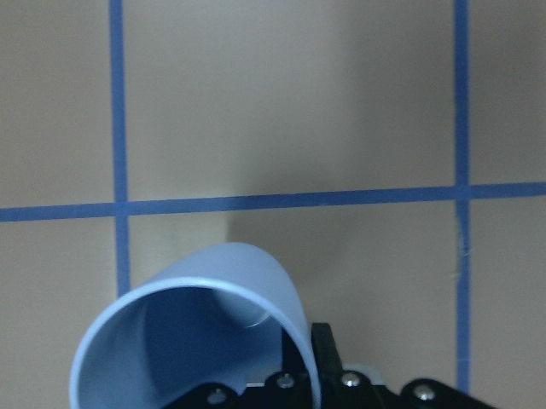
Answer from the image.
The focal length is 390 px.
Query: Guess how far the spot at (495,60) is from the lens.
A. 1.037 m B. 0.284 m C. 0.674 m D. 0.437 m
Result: B. 0.284 m
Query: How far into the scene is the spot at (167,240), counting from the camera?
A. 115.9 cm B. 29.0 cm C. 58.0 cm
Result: B. 29.0 cm
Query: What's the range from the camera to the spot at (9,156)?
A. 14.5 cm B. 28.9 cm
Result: B. 28.9 cm
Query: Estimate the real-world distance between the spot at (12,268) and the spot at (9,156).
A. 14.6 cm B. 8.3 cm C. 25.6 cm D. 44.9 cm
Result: B. 8.3 cm
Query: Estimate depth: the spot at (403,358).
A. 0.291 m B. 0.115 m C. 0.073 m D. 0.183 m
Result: A. 0.291 m
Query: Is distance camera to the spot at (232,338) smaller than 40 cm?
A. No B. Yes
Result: B. Yes
